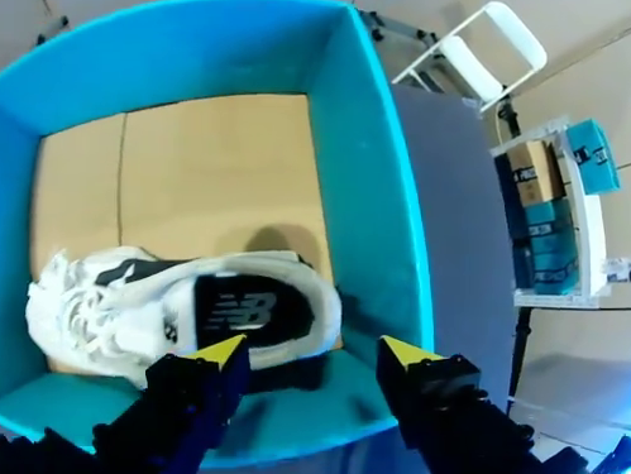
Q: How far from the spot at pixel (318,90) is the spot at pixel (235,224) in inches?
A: 6.2 inches
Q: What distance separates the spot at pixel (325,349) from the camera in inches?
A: 5.4 inches
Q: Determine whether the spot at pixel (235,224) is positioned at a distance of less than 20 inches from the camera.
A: yes
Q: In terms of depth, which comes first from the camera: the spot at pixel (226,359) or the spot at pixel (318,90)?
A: the spot at pixel (226,359)
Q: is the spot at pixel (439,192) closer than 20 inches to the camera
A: yes
